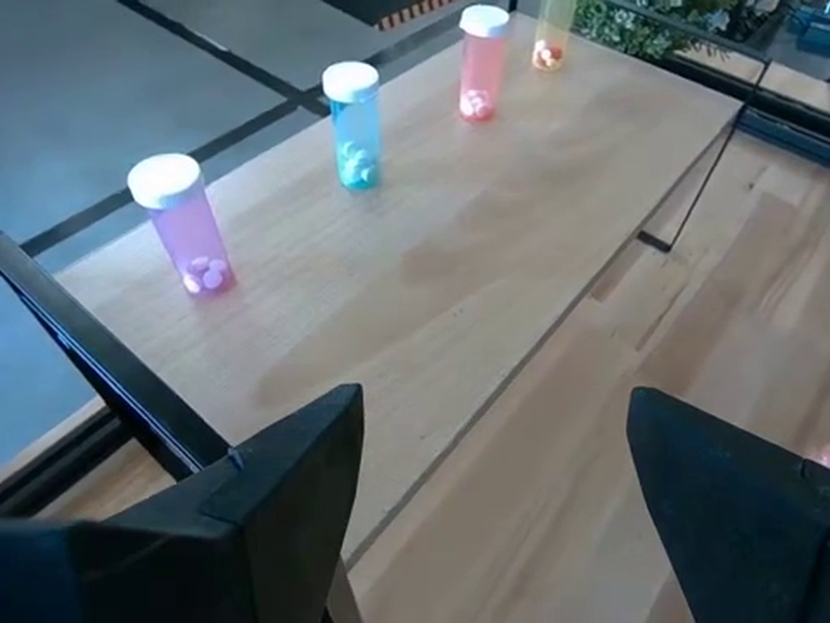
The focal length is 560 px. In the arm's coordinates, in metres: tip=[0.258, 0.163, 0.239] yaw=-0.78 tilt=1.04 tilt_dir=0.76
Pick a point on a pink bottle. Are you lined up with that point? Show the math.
Pink bottle: pixel (166, 175)
Going straight down, the gripper lands: below the picture
Offset right in the picture ≈ -0.120 m
Offset up in the picture ≈ 0.124 m
Picture right, in the arm's axes = (cos(yaw), sin(yaw)) = (cos(-0.78), sin(-0.78)) = (0.711, -0.703)
Picture up, in the arm's axes = (-sin(yaw), cos(yaw)) = (0.703, 0.711)
Move = offset right × picture right + offset up × picture up = -0.120 × (0.711, -0.703) + 0.124 × (0.703, 0.711) = (0.002, 0.173) m
New position = tip + move = (0.258, 0.163) + (0.002, 0.173) = (0.260, 0.336) m
Length of the move = √(0.002² + 0.173²) = 0.173 m
Lined up (within 0.02 m)? 0.173 ≥ 0.02, so no
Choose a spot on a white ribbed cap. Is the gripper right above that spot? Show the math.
White ribbed cap: pixel (485, 28)
Going straight down, the gripper lands: below the picture
Offset right in the picture ≈ 0.009 m
Offset up in the picture ≈ 0.271 m
Picture right, in the arm's axes = (cos(yaw), sin(yaw)) = (cos(-0.78), sin(-0.78)) = (0.711, -0.703)
Picture up, in the arm's axes = (-sin(yaw), cos(yaw)) = (0.703, 0.711)
Move = offset right × picture right + offset up × picture up = 0.009 × (0.711, -0.703) + 0.271 × (0.703, 0.711) = (0.197, 0.186) m
New position = tip + move = (0.258, 0.163) + (0.197, 0.186) = (0.455, 0.349) m
Length of the move = √(0.197² + 0.186²) = 0.271 m
Lined up (within 0.02 m)? 0.271 ≥ 0.02, so no
